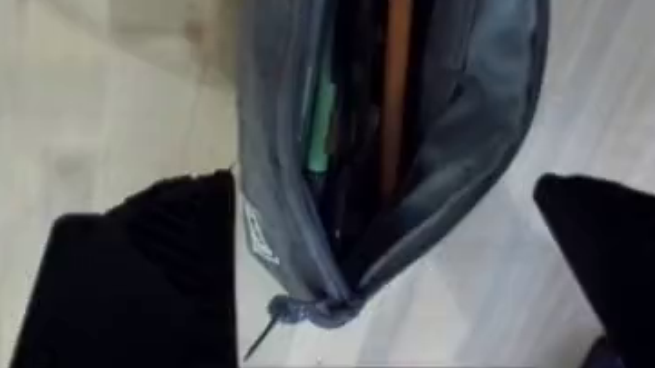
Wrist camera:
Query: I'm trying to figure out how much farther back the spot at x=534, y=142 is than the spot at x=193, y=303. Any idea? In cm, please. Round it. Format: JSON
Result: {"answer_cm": 25}
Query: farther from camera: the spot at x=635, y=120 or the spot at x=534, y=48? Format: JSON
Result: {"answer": "spot at x=635, y=120"}
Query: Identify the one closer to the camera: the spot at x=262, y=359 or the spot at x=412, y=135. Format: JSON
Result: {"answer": "spot at x=412, y=135"}
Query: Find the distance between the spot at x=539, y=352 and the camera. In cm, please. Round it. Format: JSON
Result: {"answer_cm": 47}
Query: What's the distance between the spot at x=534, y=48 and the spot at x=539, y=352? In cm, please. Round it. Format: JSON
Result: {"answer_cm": 28}
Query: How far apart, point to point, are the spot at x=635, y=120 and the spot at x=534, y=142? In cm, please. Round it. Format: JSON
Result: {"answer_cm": 6}
